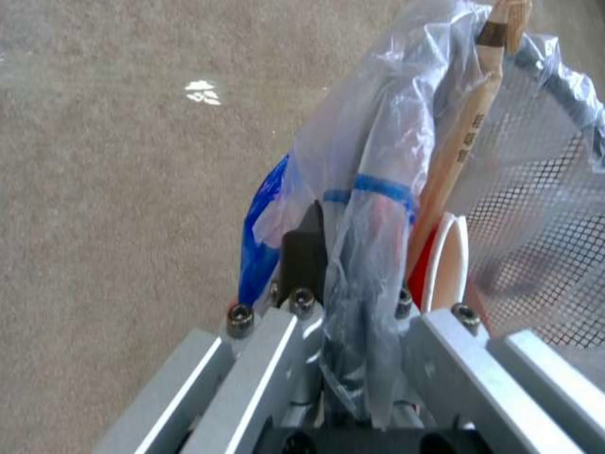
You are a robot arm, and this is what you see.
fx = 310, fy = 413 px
### How far does the wooden stick at (x=466, y=140) lie from the point of view of this shot?
[1] 147 millimetres
[2] 67 millimetres
[3] 711 millimetres
[4] 323 millimetres
1

### From where this photo was taken, how far away is the spot at pixel (x=208, y=149)?
[1] 249 millimetres
[2] 470 millimetres
2

### What depth does the camera see the spot at pixel (x=125, y=377) at?
[1] 363 millimetres
[2] 3049 millimetres
[3] 738 millimetres
[4] 1500 millimetres
1

### How much further away from here is the spot at pixel (x=159, y=123) than the spot at pixel (x=120, y=340)?
[1] 76 millimetres
[2] 136 millimetres
[3] 43 millimetres
[4] 244 millimetres
1

### The spot at pixel (x=47, y=407) — depth?
[1] 563 millimetres
[2] 326 millimetres
2

### Estimate the camera's range to the spot at pixel (x=113, y=241).
[1] 386 millimetres
[2] 2127 millimetres
[3] 682 millimetres
[4] 1205 millimetres
1

